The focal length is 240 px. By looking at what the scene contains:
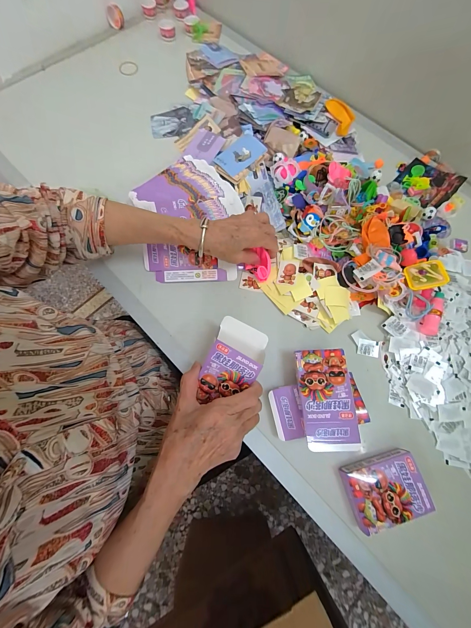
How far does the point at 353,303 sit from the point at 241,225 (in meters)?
0.21

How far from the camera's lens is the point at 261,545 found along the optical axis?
23.08 inches

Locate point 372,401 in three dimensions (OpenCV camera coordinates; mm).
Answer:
(198, 126, 349)

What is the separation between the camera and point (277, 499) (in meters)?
0.85

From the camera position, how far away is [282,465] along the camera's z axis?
32.2cm

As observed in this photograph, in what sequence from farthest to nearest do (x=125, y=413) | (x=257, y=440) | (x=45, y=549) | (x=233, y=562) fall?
(x=233, y=562)
(x=257, y=440)
(x=125, y=413)
(x=45, y=549)

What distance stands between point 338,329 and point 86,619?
1.405 ft

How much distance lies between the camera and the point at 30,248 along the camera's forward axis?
274 millimetres

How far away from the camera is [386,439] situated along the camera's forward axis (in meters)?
0.33

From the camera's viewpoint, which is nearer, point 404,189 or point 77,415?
point 77,415

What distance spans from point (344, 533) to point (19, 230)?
51.0 centimetres

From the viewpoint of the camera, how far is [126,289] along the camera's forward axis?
1.279 ft

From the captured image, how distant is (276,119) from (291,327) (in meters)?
0.41

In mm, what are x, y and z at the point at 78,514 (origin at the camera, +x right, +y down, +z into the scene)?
(-140, 179, 214)

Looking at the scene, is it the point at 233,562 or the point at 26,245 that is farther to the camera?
the point at 233,562

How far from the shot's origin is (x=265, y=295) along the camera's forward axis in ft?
1.27

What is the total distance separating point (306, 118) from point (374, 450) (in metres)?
0.59

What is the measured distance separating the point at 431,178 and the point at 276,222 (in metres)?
0.33

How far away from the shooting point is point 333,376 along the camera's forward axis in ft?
1.03

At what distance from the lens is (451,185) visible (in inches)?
17.44

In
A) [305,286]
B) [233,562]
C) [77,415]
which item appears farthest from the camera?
[233,562]

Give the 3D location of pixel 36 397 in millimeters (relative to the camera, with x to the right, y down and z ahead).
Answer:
(-170, 72, 206)

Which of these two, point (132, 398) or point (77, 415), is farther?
point (132, 398)
